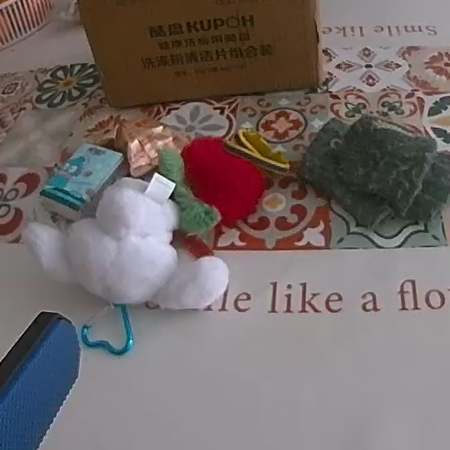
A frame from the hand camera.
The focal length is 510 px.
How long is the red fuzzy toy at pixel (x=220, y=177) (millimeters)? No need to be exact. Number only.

75

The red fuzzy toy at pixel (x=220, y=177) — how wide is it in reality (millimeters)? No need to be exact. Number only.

47

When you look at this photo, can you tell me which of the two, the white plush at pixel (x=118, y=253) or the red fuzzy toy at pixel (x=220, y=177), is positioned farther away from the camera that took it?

red fuzzy toy

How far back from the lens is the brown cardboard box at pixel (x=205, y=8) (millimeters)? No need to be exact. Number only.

465

